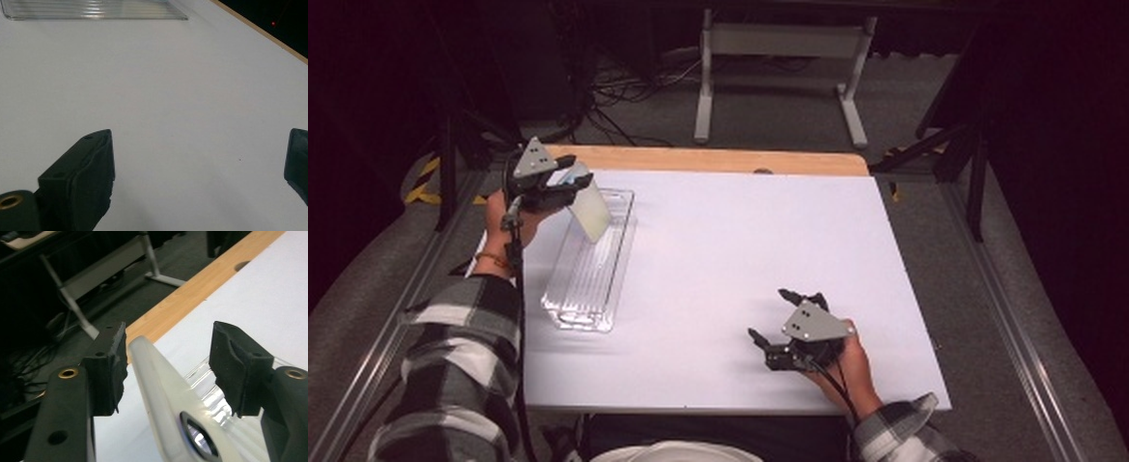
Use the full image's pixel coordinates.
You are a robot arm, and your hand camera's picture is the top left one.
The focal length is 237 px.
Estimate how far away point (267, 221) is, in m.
0.162
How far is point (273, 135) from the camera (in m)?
0.232
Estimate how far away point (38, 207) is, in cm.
6.1
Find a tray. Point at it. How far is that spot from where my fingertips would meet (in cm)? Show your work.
Where the fingertips would meet: pixel (198, 141), depth ≈ 11.2 cm
Tray: pixel (90, 9), depth ≈ 30.3 cm
Forward = object depth − fingertip depth = 30.3 − 11.2 = 19.1 cm
Right of the fingertips ≈ -12.4 cm
Down from the fingertips ≈ -16.0 cm
Straight-line distance = √(forward² + right² + down²) = √(19.1² + (-12.4)² + (-16.0)²) = 27.8 cm
